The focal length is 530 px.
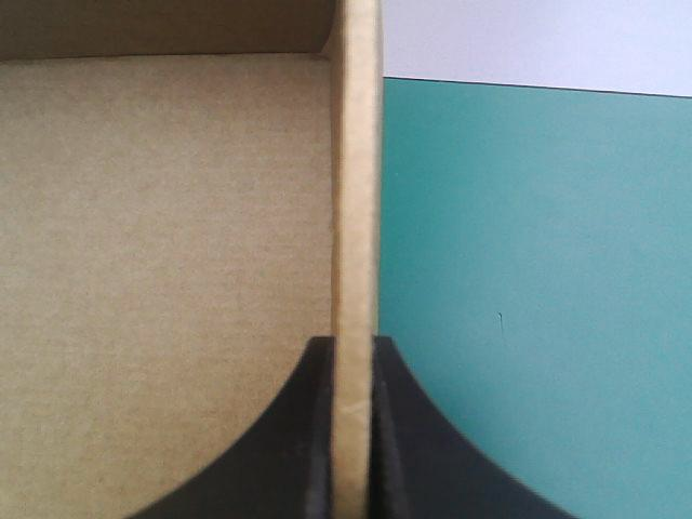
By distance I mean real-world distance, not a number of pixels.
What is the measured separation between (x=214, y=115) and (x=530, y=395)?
281mm

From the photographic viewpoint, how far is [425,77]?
1.705 feet

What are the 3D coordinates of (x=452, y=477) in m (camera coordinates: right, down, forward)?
(0.014, 0.031, 0.069)

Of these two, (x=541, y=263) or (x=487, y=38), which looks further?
(x=487, y=38)

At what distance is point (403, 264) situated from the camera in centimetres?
42.8

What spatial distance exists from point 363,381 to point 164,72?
14.1cm

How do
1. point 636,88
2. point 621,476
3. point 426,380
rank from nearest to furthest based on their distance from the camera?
point 621,476 → point 426,380 → point 636,88

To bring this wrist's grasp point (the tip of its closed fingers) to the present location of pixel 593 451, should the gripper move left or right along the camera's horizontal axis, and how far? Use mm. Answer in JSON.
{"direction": "right", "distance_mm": 150}

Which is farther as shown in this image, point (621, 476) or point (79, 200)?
point (621, 476)

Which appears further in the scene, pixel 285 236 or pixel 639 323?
pixel 639 323

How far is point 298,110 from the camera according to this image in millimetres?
180

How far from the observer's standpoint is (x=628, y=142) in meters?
0.425

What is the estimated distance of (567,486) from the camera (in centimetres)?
32.4

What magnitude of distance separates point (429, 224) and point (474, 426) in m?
0.160

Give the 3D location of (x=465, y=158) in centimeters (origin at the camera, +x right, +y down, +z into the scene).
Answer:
(10.4, -6.6, 46.1)

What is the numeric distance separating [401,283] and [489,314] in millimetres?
70

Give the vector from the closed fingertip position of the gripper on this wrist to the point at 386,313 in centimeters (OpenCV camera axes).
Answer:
(3.1, 2.9, 28.9)

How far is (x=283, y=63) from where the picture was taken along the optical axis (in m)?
0.181

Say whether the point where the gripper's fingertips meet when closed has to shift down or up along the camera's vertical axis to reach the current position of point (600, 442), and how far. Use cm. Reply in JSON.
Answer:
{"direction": "down", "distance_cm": 9.6}

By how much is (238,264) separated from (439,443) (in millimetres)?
111

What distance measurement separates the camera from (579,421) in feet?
1.114

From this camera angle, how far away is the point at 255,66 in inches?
7.14

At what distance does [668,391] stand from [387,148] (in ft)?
0.941

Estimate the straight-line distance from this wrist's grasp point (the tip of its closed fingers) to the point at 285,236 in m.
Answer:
0.065

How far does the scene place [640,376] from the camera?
0.343 meters

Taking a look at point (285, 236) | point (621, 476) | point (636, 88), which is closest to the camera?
point (285, 236)

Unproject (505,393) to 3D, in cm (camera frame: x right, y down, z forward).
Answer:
(10.7, 10.6, 36.0)
